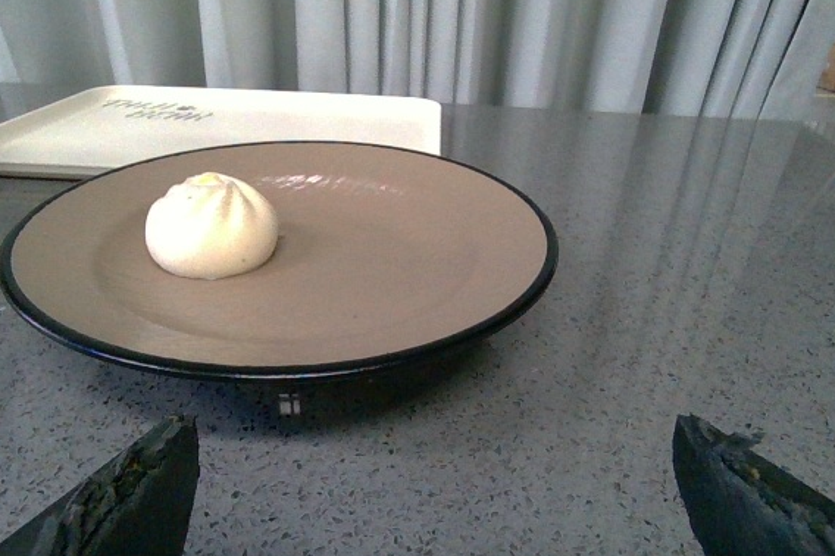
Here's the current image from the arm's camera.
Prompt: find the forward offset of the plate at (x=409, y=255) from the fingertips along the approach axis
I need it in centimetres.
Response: 17.8

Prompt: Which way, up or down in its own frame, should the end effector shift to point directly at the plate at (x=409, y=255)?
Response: down

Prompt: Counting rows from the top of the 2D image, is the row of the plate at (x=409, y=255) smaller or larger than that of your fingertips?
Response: smaller

